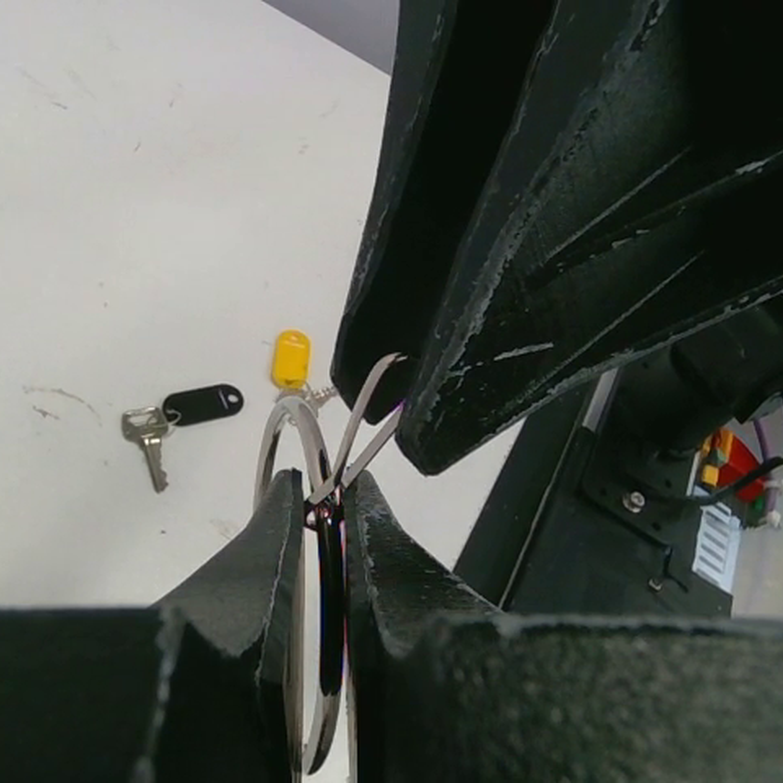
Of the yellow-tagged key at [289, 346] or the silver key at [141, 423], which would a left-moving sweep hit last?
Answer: the silver key
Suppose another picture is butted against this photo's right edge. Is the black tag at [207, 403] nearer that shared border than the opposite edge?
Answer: no
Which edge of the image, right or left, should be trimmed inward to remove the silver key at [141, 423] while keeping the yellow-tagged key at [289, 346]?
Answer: left
